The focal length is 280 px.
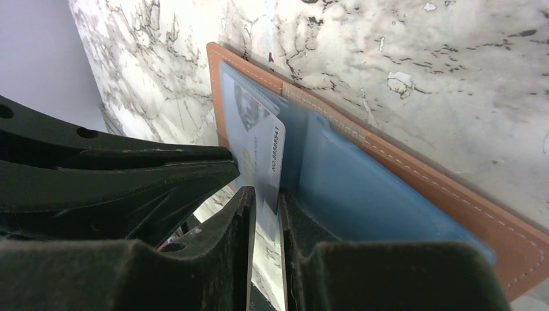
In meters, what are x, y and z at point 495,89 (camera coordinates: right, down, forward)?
(0.054, -0.017, 0.068)

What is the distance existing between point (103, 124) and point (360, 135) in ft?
2.178

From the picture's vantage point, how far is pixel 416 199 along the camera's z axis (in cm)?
9.1

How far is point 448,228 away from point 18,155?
0.176 metres

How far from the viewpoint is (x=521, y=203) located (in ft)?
0.239

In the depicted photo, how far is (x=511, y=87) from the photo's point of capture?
2.59 inches

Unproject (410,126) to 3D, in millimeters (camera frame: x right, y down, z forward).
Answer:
(43, -10, 88)

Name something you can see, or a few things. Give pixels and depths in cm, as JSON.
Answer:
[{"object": "blue panel", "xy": [362, 188], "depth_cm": 10.7}]

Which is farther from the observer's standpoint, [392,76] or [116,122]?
[116,122]

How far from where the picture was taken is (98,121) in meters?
0.604

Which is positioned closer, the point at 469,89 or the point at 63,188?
the point at 469,89

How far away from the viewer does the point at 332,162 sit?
0.375 ft

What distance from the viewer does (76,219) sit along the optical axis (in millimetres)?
132

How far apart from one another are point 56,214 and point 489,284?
15.4 centimetres

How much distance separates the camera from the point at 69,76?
53.3cm

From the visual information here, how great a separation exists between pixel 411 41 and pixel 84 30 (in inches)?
20.29

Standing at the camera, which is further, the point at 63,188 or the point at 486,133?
the point at 63,188

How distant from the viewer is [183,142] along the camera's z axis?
10.33 inches
